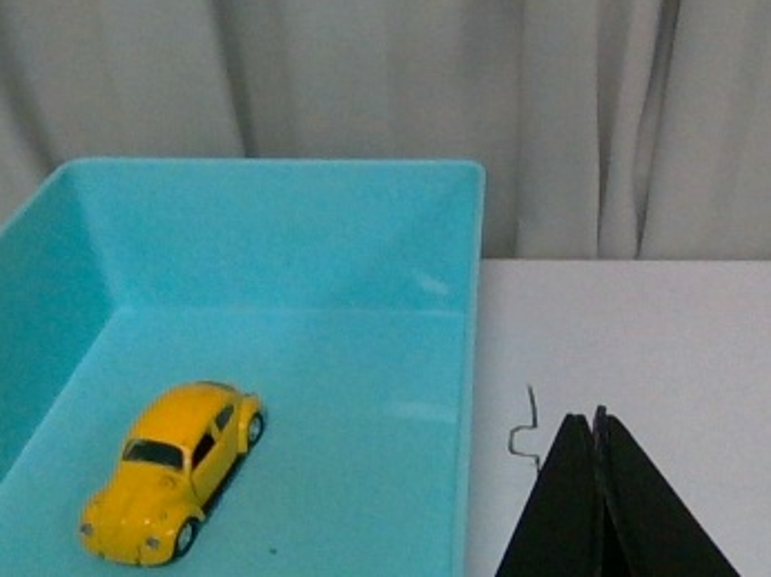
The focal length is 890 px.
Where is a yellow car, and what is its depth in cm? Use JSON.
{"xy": [190, 437], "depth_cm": 40.4}
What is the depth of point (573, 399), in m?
0.492
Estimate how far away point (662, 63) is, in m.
0.542
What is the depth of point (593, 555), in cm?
7.5
